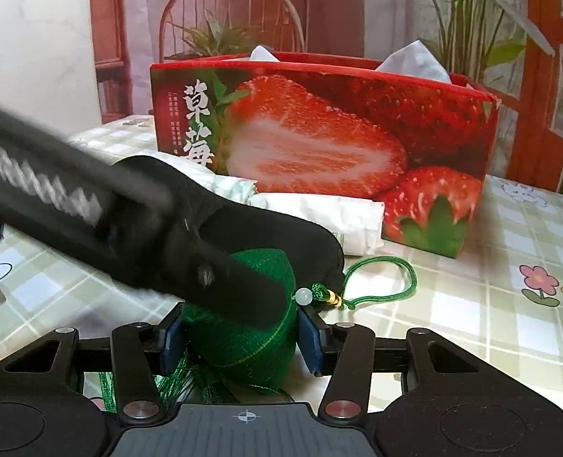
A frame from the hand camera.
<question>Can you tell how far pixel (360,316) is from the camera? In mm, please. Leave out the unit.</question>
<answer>204</answer>
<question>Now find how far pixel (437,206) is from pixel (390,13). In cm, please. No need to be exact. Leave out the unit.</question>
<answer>43</answer>
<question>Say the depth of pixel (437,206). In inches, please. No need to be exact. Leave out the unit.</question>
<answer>9</answer>
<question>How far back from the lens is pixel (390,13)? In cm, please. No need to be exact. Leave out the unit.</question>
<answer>48</answer>
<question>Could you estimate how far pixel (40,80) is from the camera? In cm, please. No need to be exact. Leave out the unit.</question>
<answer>89</answer>
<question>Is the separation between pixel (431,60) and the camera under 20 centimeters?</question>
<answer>no</answer>
